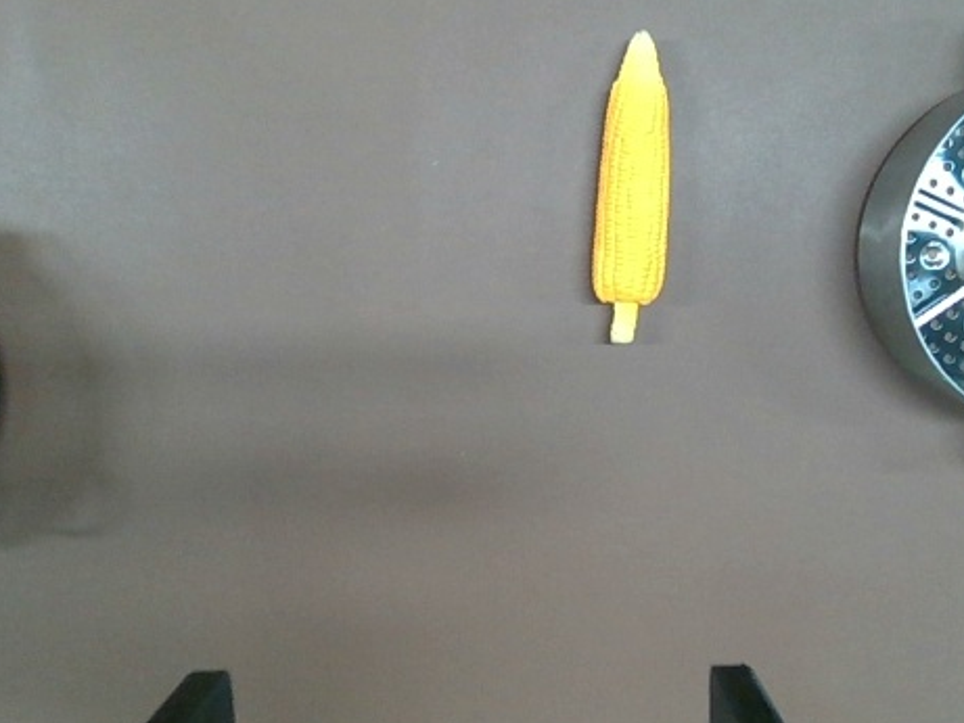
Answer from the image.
* **the corn @ (636, 136) distance from fingertips:** 44.3 cm
